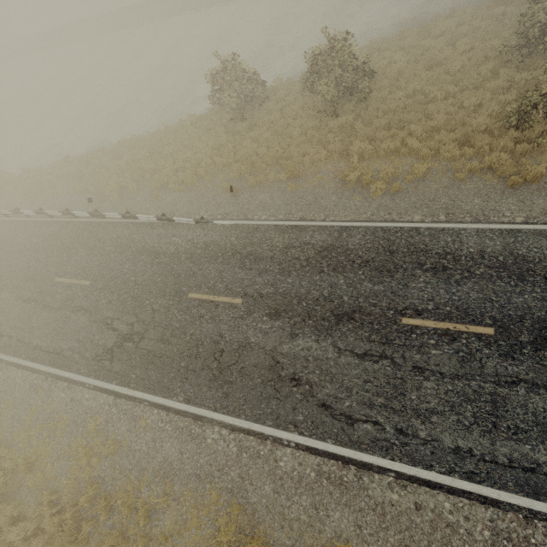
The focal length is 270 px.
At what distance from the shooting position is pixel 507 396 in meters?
6.56

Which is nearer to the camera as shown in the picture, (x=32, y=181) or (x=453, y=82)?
(x=453, y=82)

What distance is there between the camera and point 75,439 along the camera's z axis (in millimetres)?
9023

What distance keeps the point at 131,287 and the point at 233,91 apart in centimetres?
1121

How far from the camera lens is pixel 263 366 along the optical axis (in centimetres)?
840

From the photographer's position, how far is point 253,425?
25.4ft

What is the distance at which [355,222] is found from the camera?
33.7 feet

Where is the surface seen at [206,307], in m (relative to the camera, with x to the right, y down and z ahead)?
(-2.43, 1.22, 9.92)

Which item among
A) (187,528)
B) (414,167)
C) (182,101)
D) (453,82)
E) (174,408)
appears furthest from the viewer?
(182,101)

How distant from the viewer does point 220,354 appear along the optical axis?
8.93 m

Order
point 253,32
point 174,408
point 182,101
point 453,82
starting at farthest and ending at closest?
point 253,32, point 182,101, point 453,82, point 174,408

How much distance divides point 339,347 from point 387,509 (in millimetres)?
3777

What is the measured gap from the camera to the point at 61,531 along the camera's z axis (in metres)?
7.91

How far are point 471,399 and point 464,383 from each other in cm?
38

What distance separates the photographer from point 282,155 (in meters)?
13.6

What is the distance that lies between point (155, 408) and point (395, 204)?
435 inches

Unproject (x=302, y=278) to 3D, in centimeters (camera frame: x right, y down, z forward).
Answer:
(100, 16, 952)

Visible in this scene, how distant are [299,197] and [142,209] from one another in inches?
326

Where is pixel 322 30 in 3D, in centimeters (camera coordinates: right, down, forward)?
(207, -1022, 1149)

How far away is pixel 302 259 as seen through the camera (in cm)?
992

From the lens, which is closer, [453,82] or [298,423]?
[298,423]

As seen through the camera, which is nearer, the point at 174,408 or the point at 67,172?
the point at 174,408
